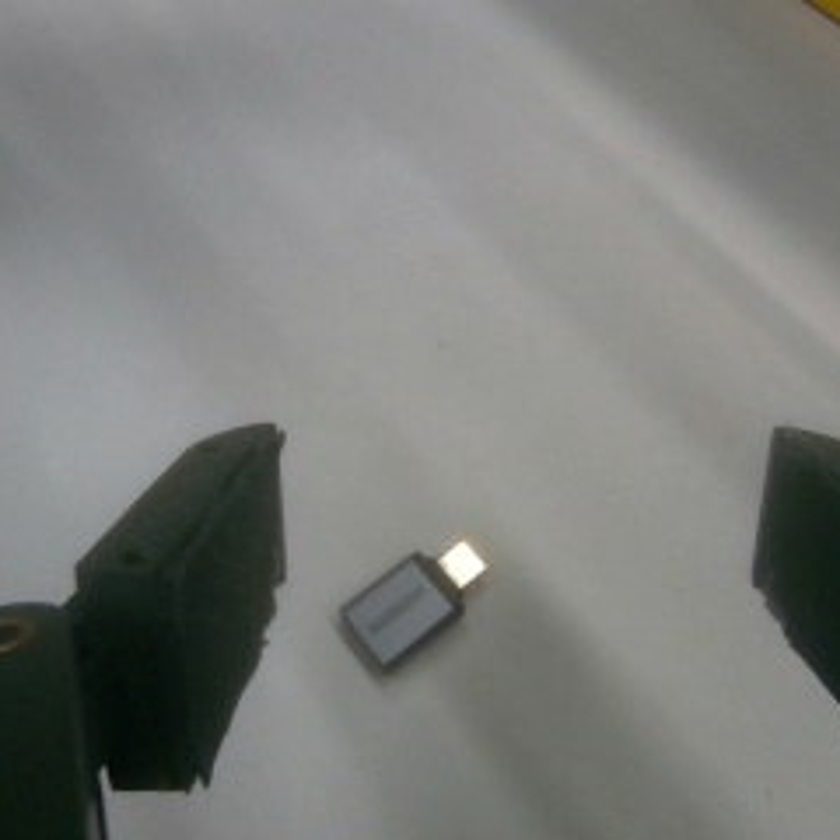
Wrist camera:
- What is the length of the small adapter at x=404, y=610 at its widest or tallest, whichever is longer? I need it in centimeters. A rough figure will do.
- About 3 centimetres
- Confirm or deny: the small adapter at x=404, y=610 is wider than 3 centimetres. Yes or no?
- No
